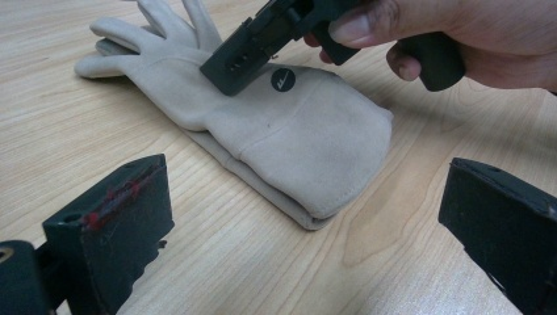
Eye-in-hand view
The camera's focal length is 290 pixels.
How much distance separates the camera from the small round logo at 283,79?
[1] 0.10 metres
[2] 0.17 metres
[3] 0.06 metres
[4] 0.03 metres
Answer:
[2] 0.17 metres
